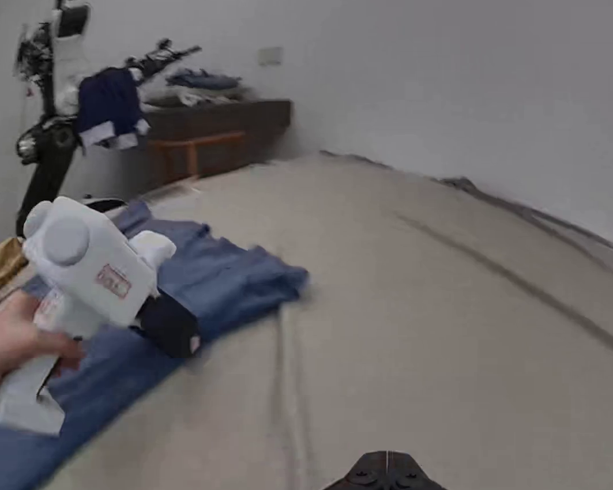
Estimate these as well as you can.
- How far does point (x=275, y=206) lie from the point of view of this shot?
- About 774mm.
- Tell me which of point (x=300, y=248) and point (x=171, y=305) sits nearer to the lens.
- It looks like point (x=171, y=305) is nearer.
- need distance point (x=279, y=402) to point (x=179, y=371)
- That's roughly 127mm.
